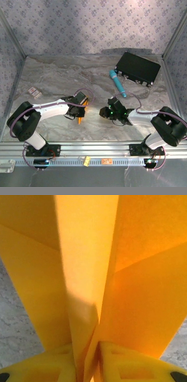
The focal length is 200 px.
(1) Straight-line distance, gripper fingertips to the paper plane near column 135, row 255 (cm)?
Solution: 5
